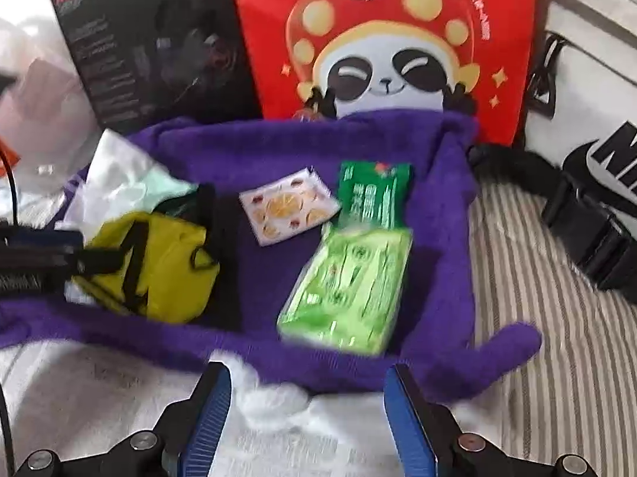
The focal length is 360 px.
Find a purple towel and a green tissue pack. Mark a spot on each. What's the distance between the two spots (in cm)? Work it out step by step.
Purple towel: pixel (233, 155), depth ≈ 31.5 cm
Green tissue pack: pixel (344, 299), depth ≈ 17.0 cm
Offset in the image plane ≈ 14.9 cm
Depth offset = 31.5 - 17.0 = 14.5 cm
Distance = √(offset in the image plane² + depth offset²) = √(14.9² + 14.5²) = 20.8 cm
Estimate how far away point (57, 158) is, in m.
0.35
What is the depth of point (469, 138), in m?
0.25
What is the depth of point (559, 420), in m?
0.14
